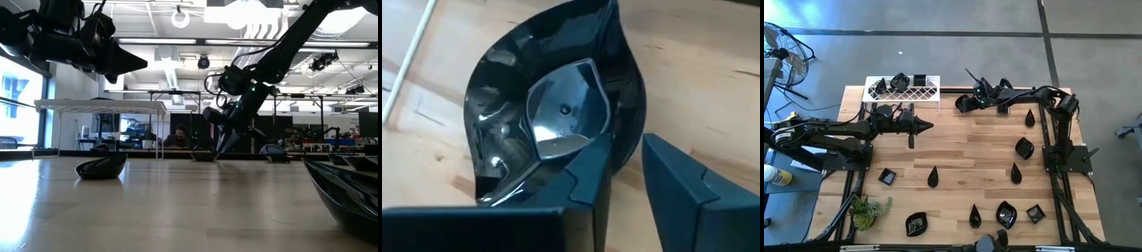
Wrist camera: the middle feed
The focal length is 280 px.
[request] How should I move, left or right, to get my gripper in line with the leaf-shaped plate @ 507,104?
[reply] Left, that's it.
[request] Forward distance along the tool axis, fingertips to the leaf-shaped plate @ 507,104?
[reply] Approx. 1.9 centimetres.
